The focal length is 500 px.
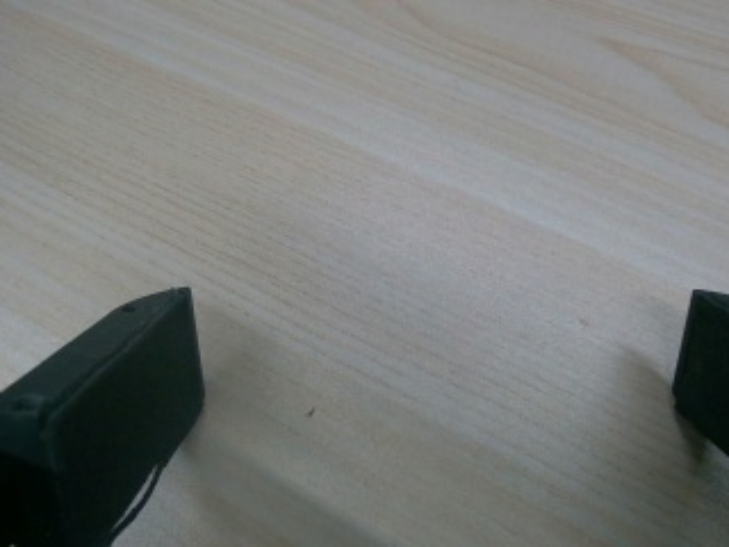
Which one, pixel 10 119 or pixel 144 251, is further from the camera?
pixel 10 119

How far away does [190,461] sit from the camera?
9.5 centimetres

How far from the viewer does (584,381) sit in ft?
0.318

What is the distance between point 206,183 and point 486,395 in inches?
3.24

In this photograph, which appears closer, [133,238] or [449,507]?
[449,507]

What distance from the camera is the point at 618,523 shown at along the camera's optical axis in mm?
86

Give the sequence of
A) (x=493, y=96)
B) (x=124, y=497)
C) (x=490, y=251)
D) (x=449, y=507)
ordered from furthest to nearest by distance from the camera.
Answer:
(x=493, y=96)
(x=490, y=251)
(x=449, y=507)
(x=124, y=497)

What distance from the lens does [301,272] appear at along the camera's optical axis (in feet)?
0.364

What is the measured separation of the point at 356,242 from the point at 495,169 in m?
0.040

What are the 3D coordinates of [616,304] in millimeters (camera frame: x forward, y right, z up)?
(104, 54, -7)

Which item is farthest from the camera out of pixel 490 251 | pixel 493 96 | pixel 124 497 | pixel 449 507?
pixel 493 96

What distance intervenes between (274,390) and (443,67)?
9.9cm

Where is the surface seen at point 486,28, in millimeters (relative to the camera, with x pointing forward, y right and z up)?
(145, 36, 73)

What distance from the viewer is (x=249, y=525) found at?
0.293ft

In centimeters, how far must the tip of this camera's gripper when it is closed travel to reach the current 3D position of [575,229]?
3.8

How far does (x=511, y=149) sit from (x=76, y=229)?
107mm

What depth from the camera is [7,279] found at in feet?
0.374

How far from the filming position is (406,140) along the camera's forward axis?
127 millimetres

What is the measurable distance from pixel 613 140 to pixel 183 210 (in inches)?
4.29

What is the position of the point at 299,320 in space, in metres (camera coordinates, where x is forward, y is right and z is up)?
(0.106, -0.014, -0.010)

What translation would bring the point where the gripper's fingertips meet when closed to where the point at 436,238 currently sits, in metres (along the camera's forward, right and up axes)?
(0.002, 0.001, 0.015)

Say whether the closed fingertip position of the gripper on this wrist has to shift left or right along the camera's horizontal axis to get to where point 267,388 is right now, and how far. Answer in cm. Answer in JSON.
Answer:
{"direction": "left", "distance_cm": 3.5}

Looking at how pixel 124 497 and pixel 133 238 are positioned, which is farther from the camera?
pixel 133 238

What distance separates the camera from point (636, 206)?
11.5 cm

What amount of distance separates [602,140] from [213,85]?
10.6cm

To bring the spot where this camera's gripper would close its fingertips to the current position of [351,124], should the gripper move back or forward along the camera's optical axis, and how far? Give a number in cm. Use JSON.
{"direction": "forward", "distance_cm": 1.8}

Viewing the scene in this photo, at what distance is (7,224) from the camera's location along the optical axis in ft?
0.396
